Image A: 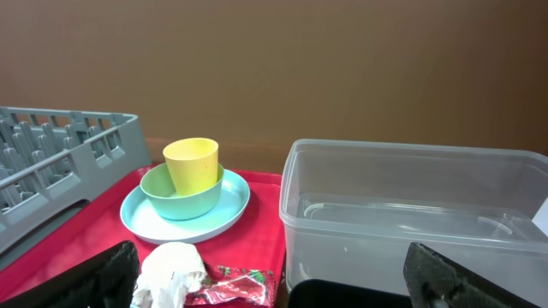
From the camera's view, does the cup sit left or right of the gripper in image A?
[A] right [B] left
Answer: B
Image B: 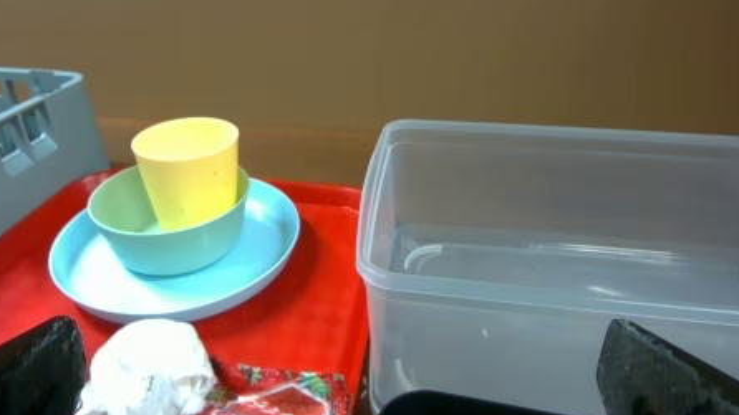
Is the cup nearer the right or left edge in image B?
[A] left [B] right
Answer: A
